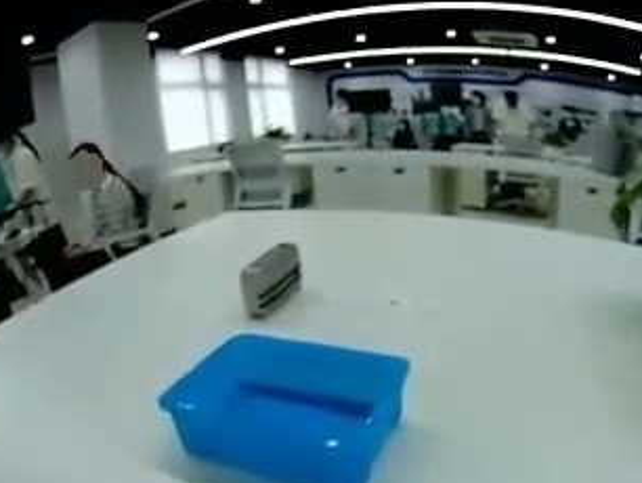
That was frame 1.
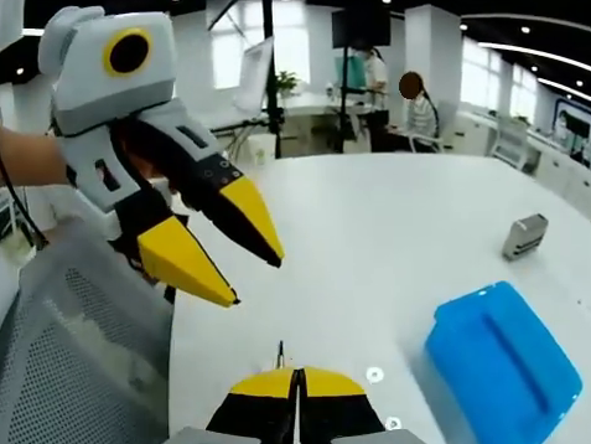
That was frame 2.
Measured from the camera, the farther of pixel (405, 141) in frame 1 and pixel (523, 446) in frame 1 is pixel (405, 141) in frame 1.
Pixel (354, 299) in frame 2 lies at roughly 0.28 m from the camera.
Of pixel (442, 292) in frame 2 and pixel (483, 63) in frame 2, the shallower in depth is pixel (442, 292) in frame 2.
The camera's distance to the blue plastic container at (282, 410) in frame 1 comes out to 0.36 m.
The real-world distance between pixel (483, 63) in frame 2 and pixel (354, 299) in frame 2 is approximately 6.05 m.
